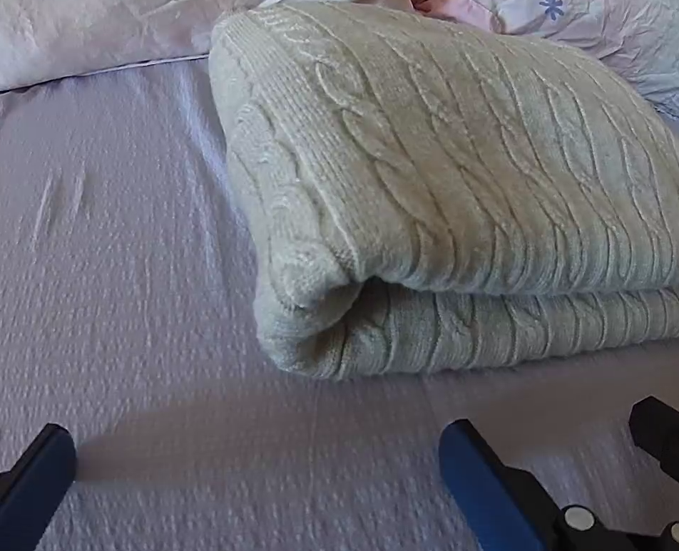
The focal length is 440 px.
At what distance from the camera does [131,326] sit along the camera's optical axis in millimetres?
129

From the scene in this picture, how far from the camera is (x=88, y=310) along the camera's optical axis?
130 millimetres

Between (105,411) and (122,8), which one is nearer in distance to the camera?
(105,411)

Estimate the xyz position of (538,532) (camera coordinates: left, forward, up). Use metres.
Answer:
(-0.040, 0.067, -0.047)

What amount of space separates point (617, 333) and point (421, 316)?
92 mm

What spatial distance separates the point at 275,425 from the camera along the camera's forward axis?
0.116 metres

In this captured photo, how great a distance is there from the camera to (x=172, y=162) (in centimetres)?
19.0

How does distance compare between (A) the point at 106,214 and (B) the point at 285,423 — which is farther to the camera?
(A) the point at 106,214

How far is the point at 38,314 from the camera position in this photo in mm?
125

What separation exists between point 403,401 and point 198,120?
17.8 cm

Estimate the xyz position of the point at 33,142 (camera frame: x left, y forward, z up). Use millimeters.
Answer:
(167, 196, 80)

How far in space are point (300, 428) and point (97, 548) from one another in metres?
0.065

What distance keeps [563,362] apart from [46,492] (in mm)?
171

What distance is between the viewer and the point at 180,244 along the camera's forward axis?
15.6cm

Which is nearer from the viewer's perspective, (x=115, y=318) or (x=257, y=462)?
(x=257, y=462)

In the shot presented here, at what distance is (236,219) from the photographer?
16.8 cm

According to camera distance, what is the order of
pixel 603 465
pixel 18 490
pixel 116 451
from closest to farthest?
pixel 18 490 → pixel 116 451 → pixel 603 465

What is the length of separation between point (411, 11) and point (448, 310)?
0.289 m

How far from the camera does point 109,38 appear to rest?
0.241m

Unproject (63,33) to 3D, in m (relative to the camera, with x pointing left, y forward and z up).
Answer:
(0.175, 0.222, 0.172)

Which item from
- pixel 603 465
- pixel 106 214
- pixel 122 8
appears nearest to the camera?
pixel 603 465

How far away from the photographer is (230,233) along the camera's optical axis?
163 millimetres

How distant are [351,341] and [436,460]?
0.044 meters
